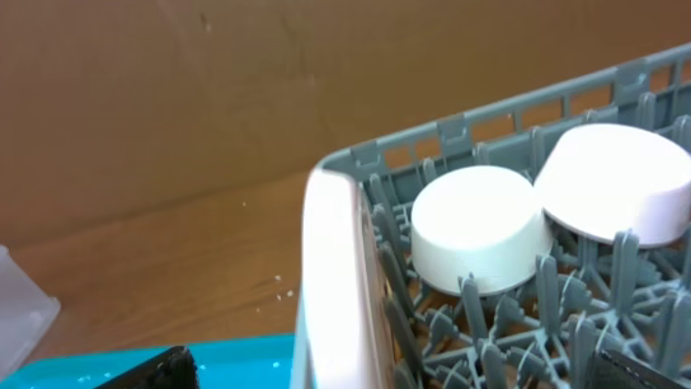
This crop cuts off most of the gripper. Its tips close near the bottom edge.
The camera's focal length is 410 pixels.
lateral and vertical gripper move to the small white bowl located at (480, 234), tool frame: 6 centimeters right / 6 centimeters down
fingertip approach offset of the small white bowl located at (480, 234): 19 centimeters
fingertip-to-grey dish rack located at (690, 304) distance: 20 centimeters
